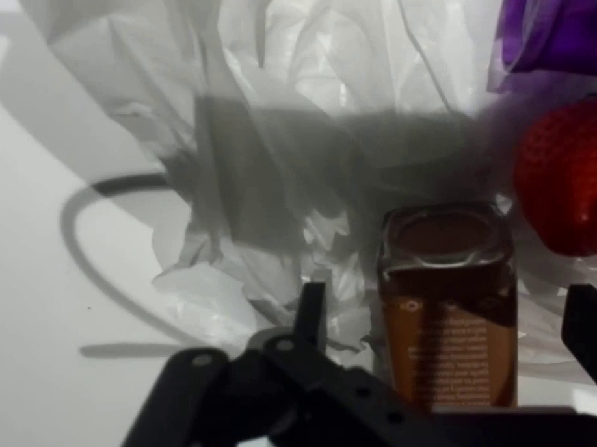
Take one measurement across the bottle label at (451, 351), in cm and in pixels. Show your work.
Real size ≈ 3.9 cm
Opposite edges: (390, 353), (515, 350)
Size in pixels = √((515 − 390)² + (353 − 350)²) = 125 px
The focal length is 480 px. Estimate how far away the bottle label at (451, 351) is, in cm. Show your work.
Distance = focal length × real size / size in pixels = 480 × 3.9 / 125 = 15.0 cm
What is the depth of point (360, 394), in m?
0.092
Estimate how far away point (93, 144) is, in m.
0.187
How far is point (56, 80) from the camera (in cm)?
17.6
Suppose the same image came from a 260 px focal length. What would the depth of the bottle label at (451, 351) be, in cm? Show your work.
Distance = focal length × real size / size in pixels = 260 × 3.9 / 125 = 8.1 cm
